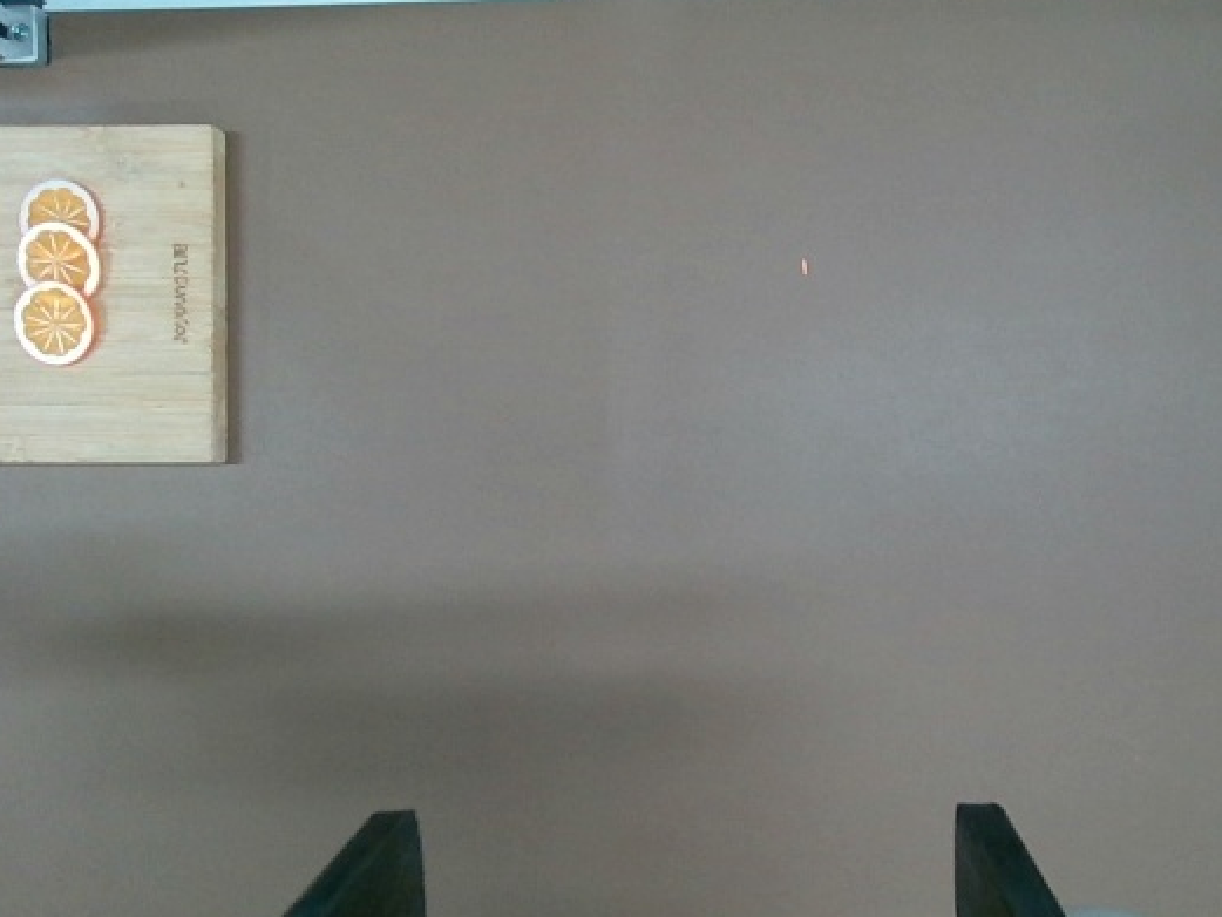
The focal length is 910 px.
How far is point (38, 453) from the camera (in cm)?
64.2
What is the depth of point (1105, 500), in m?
0.624
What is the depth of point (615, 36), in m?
0.632
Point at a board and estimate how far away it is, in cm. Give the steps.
Location: (146, 395)
Edges: (110, 127), (110, 463)
Size in the image = 463 - 127 = 336 px
Real size ≈ 23.6 cm
Depth = focal length × real size / size in the image = 910 × 23.6 / 336 = 63.9 cm
